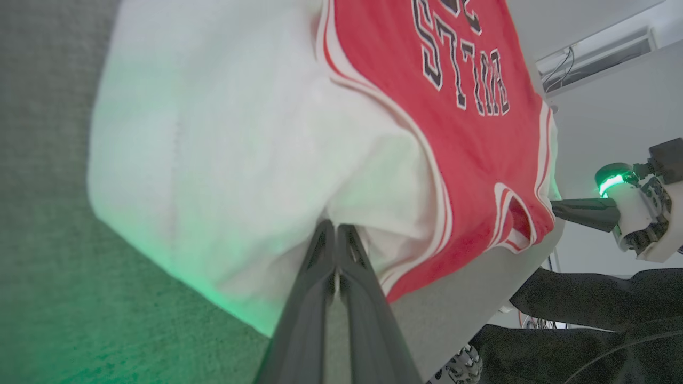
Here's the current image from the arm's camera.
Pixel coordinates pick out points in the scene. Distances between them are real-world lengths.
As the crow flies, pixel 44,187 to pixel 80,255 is 0.8 in.
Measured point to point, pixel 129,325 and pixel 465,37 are 11.3 in apart.
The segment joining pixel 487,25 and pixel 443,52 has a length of 4.8 in.
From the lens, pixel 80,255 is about 2.6 in away.
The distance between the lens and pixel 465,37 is 9.0 in.
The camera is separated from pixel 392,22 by 5.9 in.
